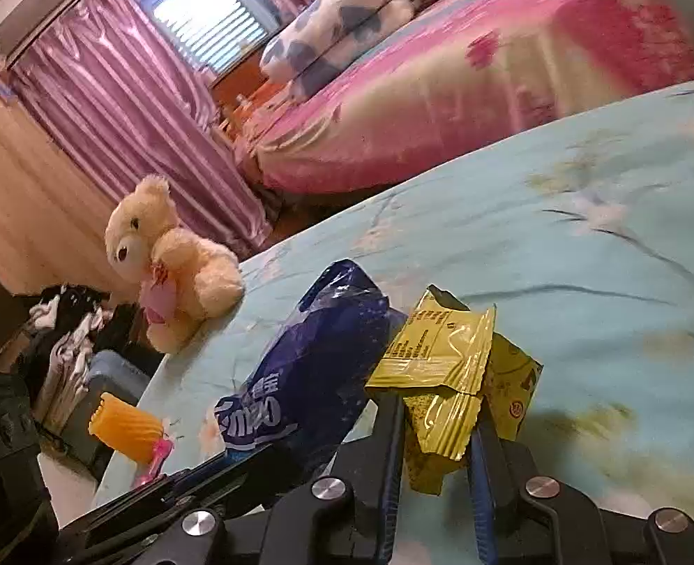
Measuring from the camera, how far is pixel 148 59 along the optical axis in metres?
1.937

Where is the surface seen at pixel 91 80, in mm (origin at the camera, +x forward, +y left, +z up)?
(1761, 1363, 1020)

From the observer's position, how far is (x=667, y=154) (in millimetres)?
146

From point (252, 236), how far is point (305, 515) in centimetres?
232.3

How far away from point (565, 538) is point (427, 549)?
8.7 centimetres

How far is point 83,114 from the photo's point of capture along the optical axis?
1.744 metres

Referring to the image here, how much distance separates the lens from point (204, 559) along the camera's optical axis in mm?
60

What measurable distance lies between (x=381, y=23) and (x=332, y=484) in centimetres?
159.5

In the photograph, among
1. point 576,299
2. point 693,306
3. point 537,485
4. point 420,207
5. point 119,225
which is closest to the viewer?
point 537,485

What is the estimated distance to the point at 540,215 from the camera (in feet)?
0.612

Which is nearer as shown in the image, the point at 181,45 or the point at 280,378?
the point at 280,378

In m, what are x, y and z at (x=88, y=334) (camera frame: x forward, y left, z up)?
(1.317, 0.921, -0.169)

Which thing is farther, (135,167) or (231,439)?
(135,167)

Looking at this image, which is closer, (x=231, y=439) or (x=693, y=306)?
(x=693, y=306)

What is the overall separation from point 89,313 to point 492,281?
1591 millimetres

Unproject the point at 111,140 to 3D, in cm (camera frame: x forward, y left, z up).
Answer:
(187.9, 122.3, 71.0)

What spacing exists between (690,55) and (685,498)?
30.25 inches

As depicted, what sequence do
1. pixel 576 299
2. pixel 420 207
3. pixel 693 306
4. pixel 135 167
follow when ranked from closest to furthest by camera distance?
pixel 693 306 → pixel 576 299 → pixel 420 207 → pixel 135 167

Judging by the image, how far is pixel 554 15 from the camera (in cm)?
43.6

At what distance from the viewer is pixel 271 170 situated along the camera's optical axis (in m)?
1.618

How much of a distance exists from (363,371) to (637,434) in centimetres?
10.2

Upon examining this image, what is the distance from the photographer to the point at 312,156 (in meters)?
1.219

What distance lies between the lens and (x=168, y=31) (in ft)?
7.892
